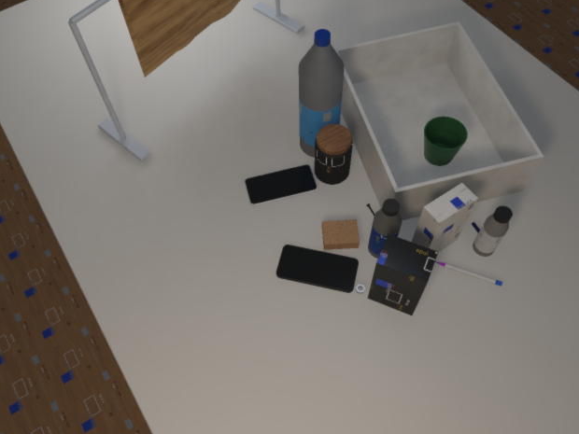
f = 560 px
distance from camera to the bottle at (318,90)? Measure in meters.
1.069 m
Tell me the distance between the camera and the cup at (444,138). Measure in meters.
1.243 m
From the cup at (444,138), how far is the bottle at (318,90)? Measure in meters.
0.342 m
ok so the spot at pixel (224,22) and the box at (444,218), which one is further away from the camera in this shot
The spot at pixel (224,22)
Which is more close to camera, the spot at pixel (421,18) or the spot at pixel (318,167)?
The spot at pixel (318,167)
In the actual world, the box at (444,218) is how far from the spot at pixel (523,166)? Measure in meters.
0.242 m
